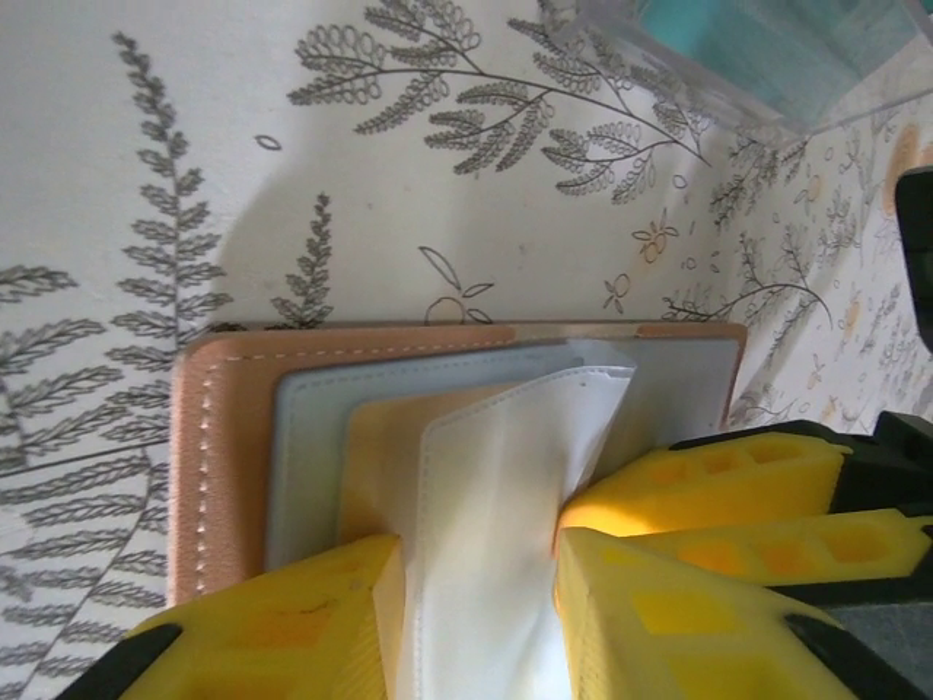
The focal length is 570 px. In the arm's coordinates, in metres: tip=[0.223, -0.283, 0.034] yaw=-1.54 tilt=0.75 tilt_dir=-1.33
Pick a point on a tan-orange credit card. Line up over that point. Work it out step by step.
Tan-orange credit card: pixel (382, 464)
Where the gripper would land: (436, 527)
Gap right in the image ≈ -0.010 m
Gap up in the image ≈ 0.016 m
Image right, in the arm's axes = (cos(yaw), sin(yaw)) = (cos(-1.54), sin(-1.54)) = (0.031, -1.000)
Image up, in the arm's axes = (-sin(yaw), cos(yaw)) = (1.000, 0.031)
Move = gap right × image right + gap up × image up = -0.010 × (0.031, -1.000) + 0.016 × (1.000, 0.031) = (0.016, 0.010) m
Goal = tip + move = (0.223, -0.283) + (0.016, 0.010) = (0.239, -0.273) m
Distance to move = √(0.016² + 0.010²) = 0.019 m
Already lined up (within 0.02 m)? 0.019 < 0.02, so yes
